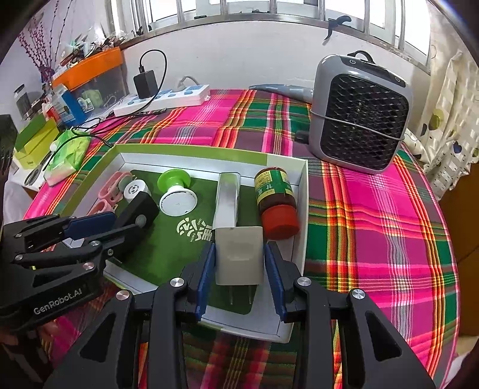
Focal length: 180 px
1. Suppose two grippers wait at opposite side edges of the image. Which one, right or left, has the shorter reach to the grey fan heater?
Right
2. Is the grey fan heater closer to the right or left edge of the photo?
Right
